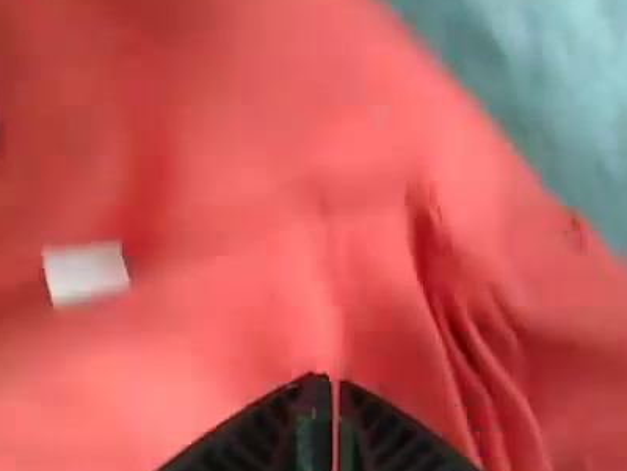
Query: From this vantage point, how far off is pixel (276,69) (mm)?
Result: About 146 millimetres.
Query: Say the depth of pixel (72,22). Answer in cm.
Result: Roughly 14.8 centimetres.
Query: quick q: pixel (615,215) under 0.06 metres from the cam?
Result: no
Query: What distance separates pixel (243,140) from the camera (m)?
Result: 0.145 metres, roughly.
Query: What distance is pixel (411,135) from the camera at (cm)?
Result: 14.3 centimetres from the camera.
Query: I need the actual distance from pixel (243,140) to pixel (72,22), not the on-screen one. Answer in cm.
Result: 4.0 centimetres or so.
